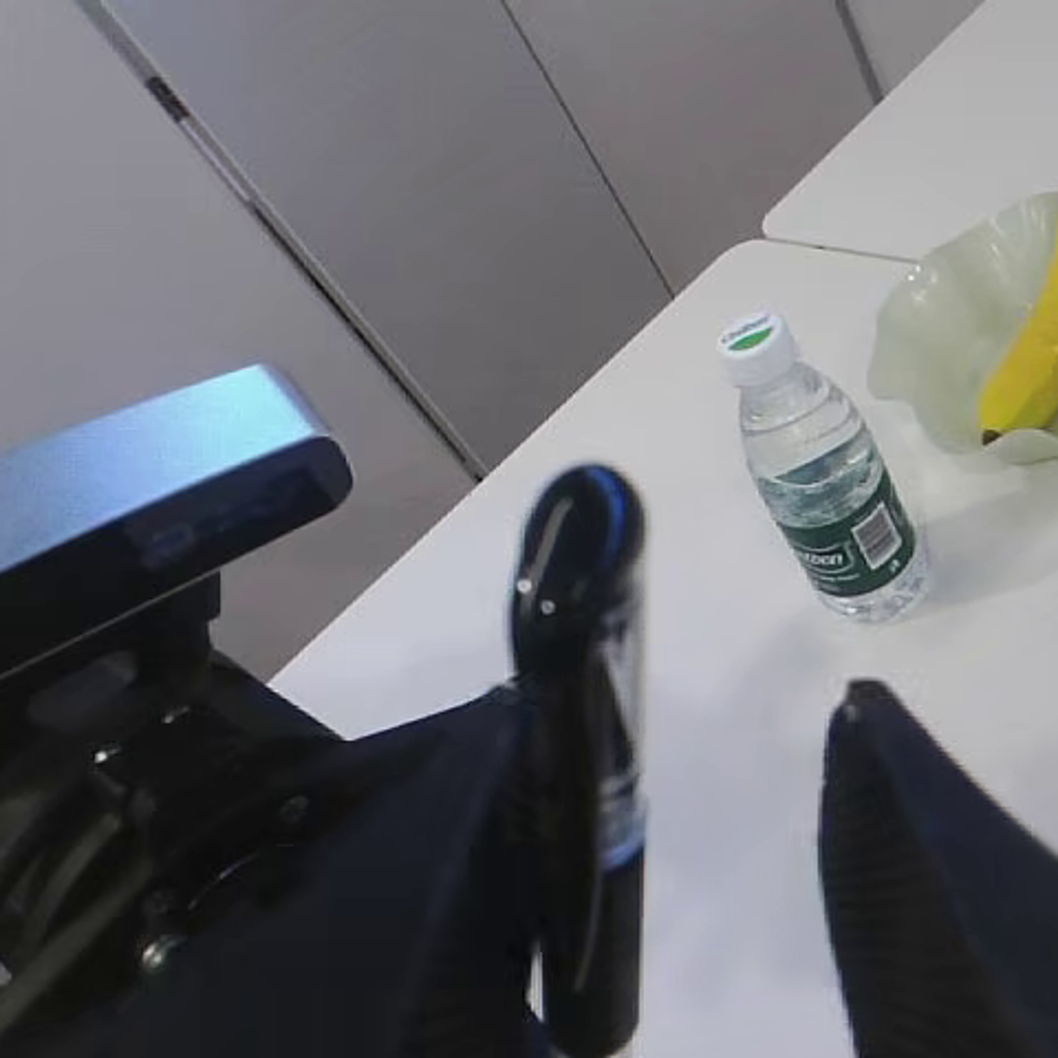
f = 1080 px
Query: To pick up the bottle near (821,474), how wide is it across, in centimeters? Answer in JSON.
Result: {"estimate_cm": 5.7}
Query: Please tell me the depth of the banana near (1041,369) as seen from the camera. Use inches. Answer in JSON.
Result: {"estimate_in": 22.8}
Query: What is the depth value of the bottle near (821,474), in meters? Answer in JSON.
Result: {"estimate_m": 0.497}
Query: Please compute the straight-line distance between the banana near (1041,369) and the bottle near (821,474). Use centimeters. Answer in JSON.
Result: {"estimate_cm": 16.3}
